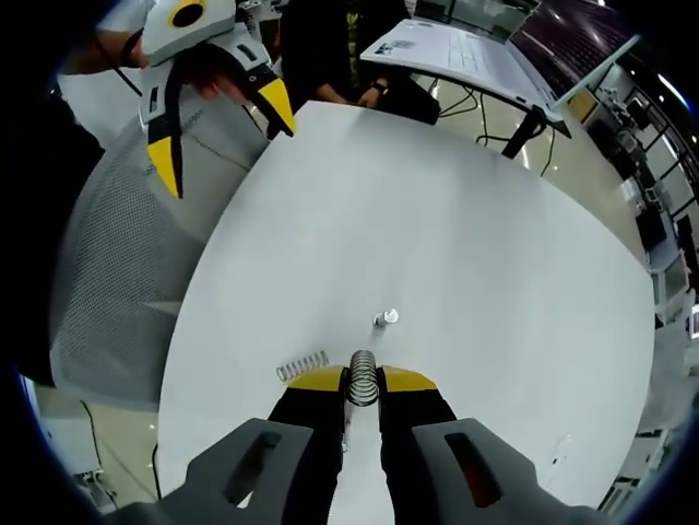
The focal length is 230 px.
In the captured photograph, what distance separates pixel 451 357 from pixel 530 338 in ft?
0.392

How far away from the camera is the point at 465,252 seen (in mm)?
255

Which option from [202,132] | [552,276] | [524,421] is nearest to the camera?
[524,421]

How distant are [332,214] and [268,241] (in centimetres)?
8.1

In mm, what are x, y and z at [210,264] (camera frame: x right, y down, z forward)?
(-178, -4, 239)

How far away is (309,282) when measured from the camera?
237 mm

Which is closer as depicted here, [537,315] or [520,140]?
[537,315]

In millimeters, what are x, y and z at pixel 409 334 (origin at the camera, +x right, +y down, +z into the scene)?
(52, 68, 224)

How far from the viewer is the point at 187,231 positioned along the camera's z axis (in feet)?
0.891

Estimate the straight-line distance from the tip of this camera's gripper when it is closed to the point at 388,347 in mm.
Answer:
99

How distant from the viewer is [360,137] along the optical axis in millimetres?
309

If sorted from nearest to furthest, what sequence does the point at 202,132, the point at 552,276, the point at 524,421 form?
1. the point at 524,421
2. the point at 202,132
3. the point at 552,276

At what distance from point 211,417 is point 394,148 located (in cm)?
42.6

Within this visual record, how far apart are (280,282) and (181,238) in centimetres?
18.9

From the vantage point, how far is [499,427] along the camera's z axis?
0.188 meters

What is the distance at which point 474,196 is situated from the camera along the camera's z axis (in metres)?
0.283

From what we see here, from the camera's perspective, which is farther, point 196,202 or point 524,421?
point 196,202

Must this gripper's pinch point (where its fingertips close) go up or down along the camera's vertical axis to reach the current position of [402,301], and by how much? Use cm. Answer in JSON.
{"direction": "up", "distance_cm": 2.7}

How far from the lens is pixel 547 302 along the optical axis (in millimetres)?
239

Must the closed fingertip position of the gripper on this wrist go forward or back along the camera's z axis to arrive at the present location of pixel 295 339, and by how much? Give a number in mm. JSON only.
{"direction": "forward", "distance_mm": 92}

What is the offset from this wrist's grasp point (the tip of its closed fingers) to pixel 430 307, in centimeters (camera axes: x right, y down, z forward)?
(7.3, -1.9, 10.7)

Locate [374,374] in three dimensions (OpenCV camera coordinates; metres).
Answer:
(0.008, 0.056, 0.112)

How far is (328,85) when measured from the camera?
0.654 m

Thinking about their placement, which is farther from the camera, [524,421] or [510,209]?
[510,209]

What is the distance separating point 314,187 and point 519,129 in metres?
0.474

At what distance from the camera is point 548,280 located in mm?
249

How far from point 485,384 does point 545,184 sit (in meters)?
0.372
